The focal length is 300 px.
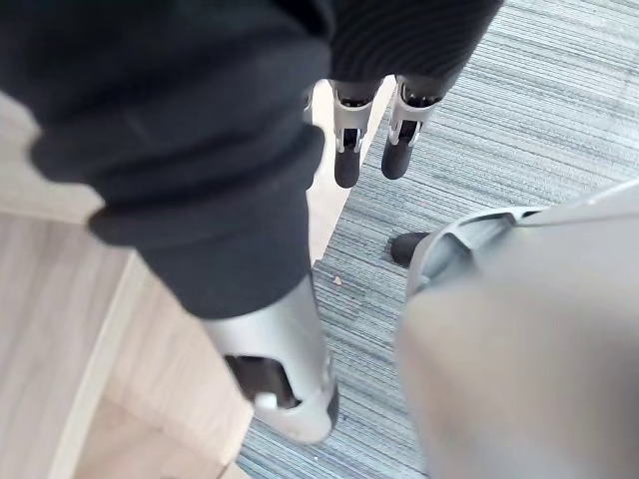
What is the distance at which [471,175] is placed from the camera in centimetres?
55.3

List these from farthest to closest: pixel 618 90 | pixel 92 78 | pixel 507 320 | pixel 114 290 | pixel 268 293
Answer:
1. pixel 618 90
2. pixel 114 290
3. pixel 507 320
4. pixel 268 293
5. pixel 92 78

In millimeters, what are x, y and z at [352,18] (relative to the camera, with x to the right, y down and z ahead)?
(9, -46, 60)

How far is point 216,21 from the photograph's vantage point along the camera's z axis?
0.133ft

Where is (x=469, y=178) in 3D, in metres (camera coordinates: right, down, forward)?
(0.294, -0.133, 0.553)

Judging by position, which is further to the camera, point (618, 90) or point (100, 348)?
point (618, 90)

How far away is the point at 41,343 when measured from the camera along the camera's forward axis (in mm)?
165

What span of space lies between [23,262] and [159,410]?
19.40 inches

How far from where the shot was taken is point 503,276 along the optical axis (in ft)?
0.464

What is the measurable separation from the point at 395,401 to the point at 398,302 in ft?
0.592

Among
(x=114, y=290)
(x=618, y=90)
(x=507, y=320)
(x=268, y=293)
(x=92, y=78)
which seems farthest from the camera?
(x=618, y=90)

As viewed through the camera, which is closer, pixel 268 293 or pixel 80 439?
pixel 268 293

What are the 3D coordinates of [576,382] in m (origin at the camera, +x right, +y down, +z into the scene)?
(0.086, 0.042, 0.096)

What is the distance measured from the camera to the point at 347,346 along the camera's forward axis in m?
0.579

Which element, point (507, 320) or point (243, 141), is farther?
point (507, 320)

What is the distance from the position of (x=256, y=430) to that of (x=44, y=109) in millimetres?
677

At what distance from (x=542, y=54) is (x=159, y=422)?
3.156 feet

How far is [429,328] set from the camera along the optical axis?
0.481 ft

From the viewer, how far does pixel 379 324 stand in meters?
0.571

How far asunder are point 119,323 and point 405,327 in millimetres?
153

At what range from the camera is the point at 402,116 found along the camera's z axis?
0.155 meters

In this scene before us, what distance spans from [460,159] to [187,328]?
592mm

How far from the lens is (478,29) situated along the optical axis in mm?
70
